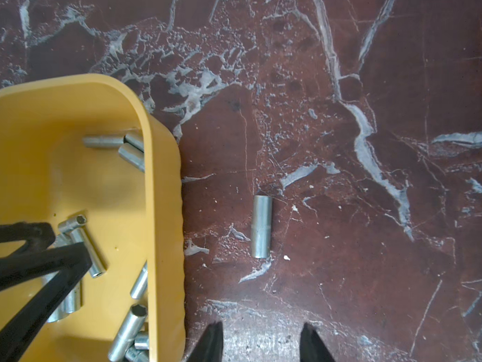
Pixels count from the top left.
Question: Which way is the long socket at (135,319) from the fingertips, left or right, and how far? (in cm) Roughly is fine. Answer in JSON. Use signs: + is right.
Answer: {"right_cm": -11}

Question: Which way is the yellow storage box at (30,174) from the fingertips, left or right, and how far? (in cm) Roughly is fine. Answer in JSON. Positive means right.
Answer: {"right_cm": -22}

